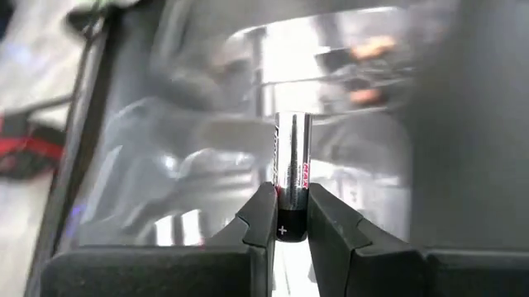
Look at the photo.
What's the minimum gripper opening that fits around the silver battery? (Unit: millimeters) 14
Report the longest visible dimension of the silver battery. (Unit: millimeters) 50
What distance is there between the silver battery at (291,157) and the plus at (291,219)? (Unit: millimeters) 23
